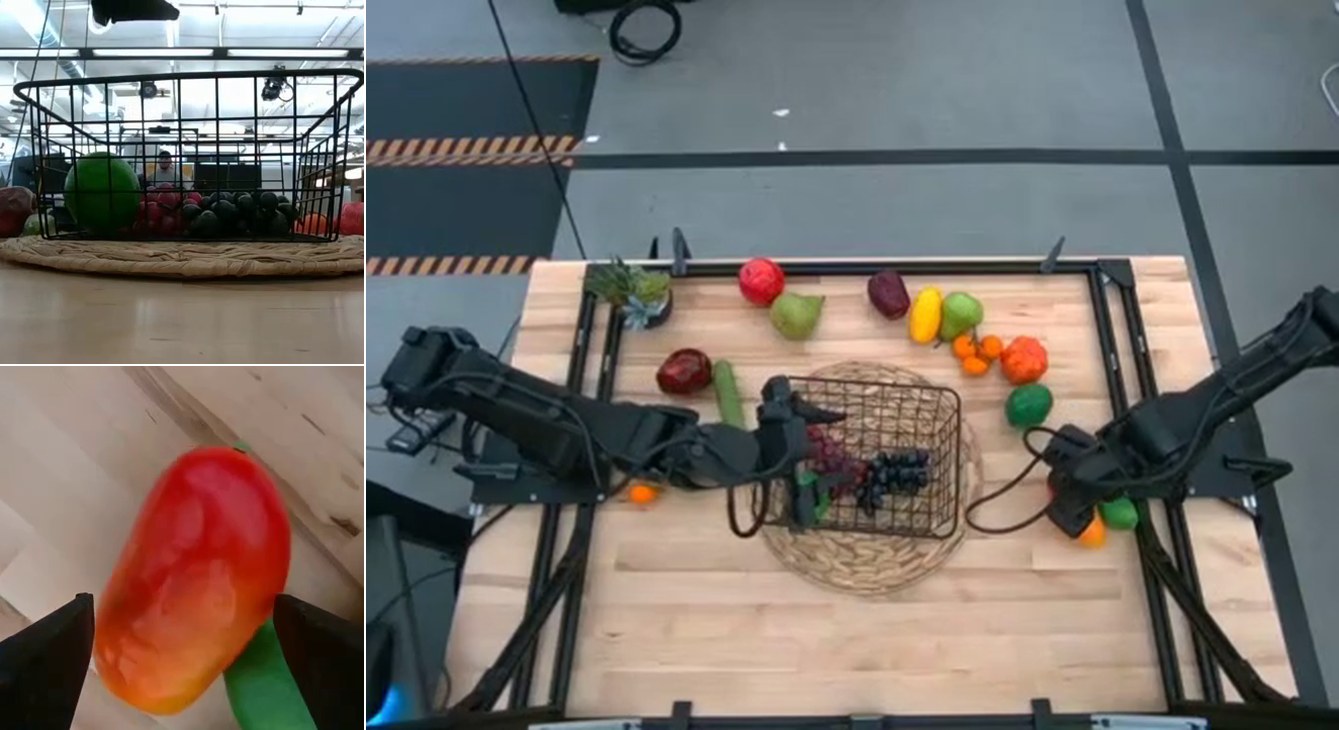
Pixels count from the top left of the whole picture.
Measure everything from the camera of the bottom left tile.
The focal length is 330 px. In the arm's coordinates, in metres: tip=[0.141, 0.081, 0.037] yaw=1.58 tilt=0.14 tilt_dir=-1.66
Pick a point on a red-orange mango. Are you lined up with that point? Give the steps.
Red-orange mango: pixel (190, 578)
Going straight down, the gripper lands at: (190, 605)
Offset right in the image: about -0.001 m
Offset up in the image: about 0.012 m
Image right, in the arm's axes = (cos(yaw), sin(yaw)) = (cos(1.58), sin(1.58)) = (-0.009, 1.000)
Image up, in the arm's axes = (-sin(yaw), cos(yaw)) = (-1.000, -0.009)
Move = offset right * image right + offset up * image up = -0.001 * (-0.009, 1.000) + 0.012 * (-1.000, -0.009) = (-0.012, -0.001) m
Target = tip + move = (0.141, 0.081) + (-0.012, -0.001) = (0.129, 0.080) m
Length of the move = sqrt((-0.012)^2 + (-0.001)^2) = 0.012 m
Lined up (within 0.02 m)? 0.012 < 0.02, so yes
